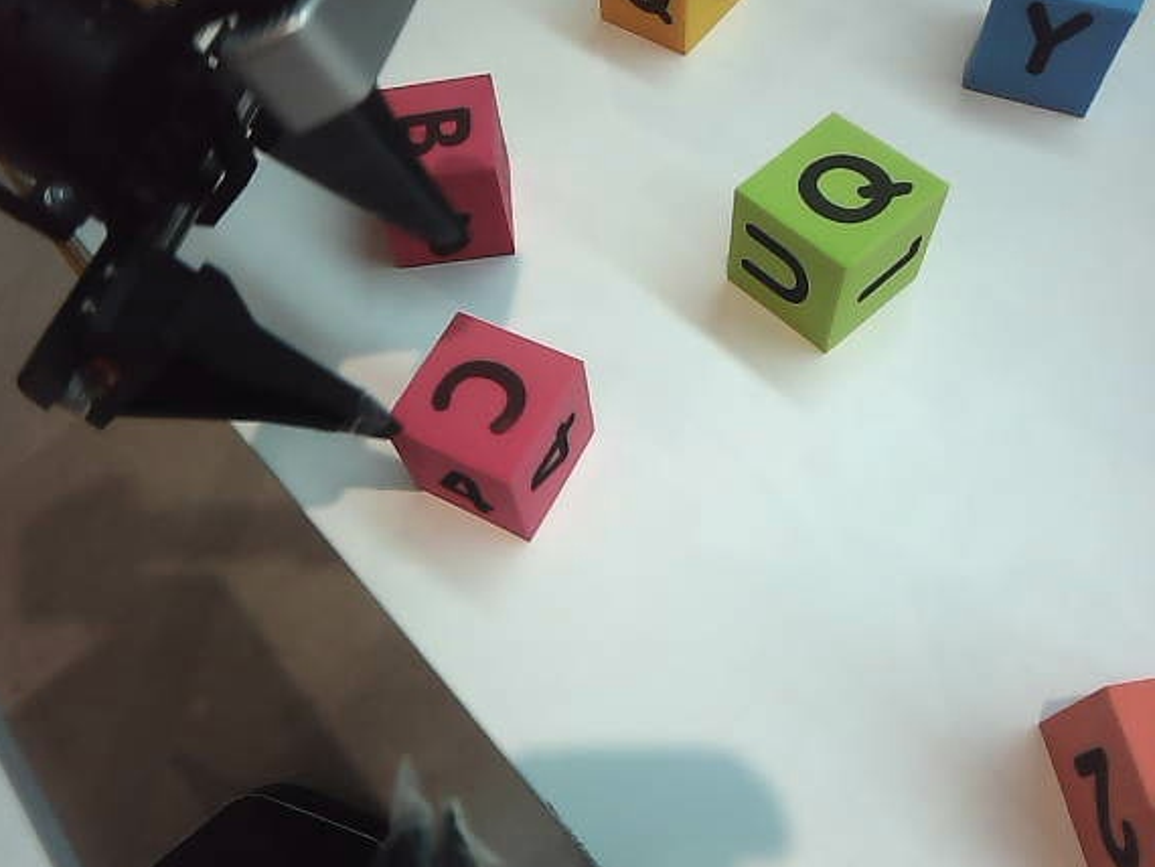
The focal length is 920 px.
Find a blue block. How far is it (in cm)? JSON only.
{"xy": [1044, 51], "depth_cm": 36.4}
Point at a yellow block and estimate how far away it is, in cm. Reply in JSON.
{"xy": [675, 31], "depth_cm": 41.9}
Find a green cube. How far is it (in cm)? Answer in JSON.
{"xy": [833, 225], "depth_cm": 31.4}
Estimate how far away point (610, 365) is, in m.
0.362
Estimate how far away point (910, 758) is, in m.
0.285
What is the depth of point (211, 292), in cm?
23.5
